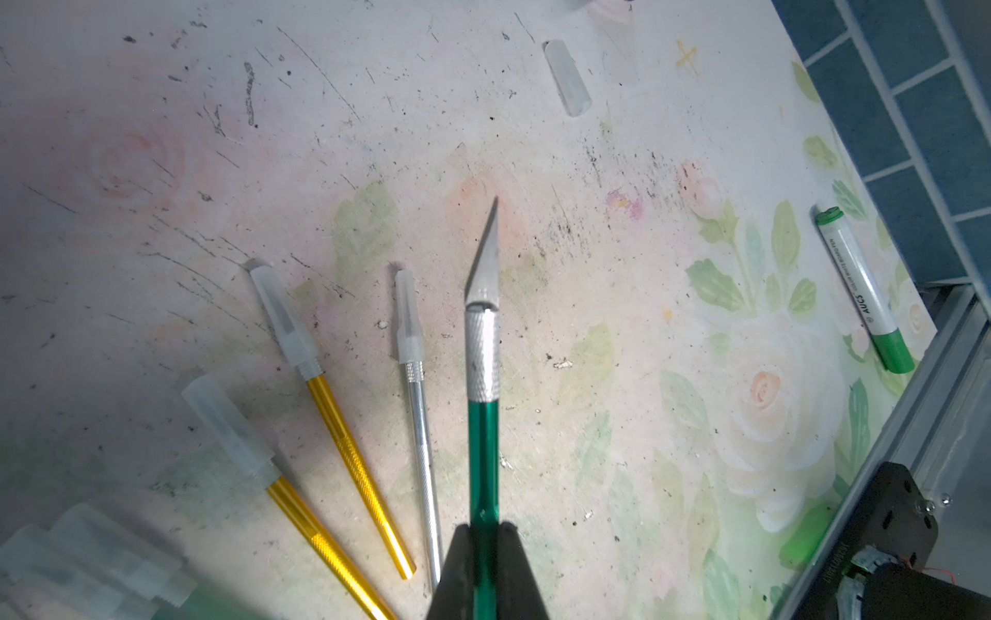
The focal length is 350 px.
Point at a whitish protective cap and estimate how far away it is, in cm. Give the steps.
Pixel: (204, 394)
Opposite edges: (193, 381), (273, 482)
Size in the image = √((273 - 193)² + (482 - 381)²) = 129 px
True size ≈ 4.7 cm
Distance from the camera = focal length · true size / size in the image = 350 · 4.7 / 129 = 12.8 cm
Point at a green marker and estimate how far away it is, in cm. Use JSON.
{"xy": [834, 227], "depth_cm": 25.8}
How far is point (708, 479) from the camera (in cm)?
21.6
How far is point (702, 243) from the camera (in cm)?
22.9
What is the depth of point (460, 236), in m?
0.18
